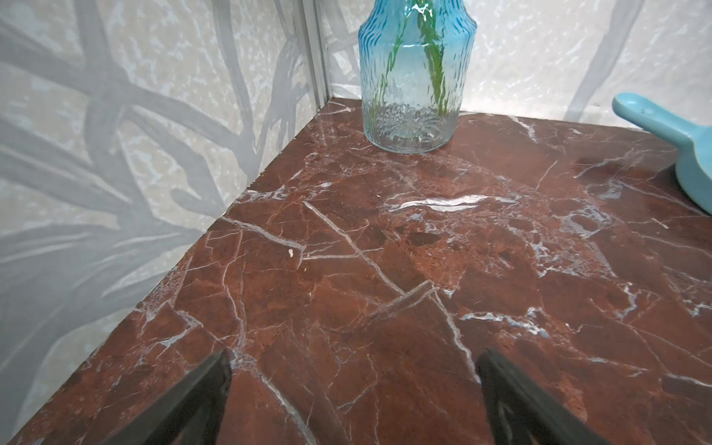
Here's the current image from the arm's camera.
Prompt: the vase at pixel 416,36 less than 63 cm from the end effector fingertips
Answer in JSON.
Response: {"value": true}

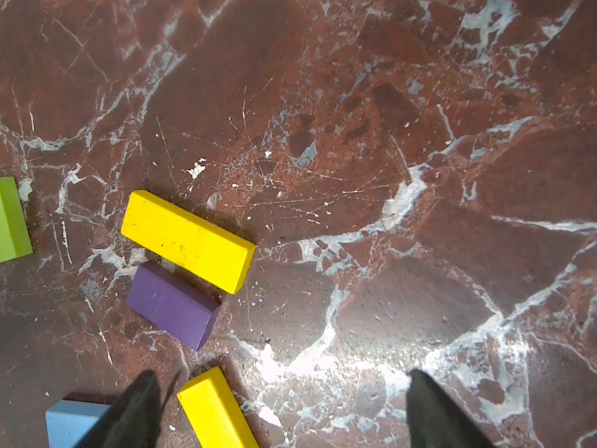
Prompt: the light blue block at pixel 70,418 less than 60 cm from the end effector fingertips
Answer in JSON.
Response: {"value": true}

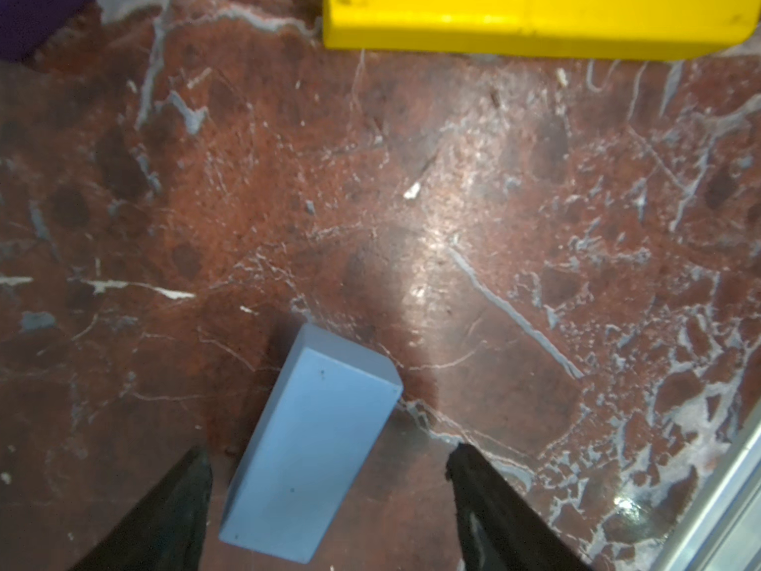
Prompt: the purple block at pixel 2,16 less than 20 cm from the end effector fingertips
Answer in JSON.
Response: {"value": true}

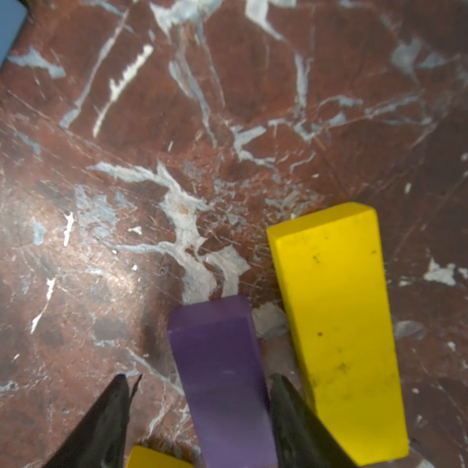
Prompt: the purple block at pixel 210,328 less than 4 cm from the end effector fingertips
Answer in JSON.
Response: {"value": true}

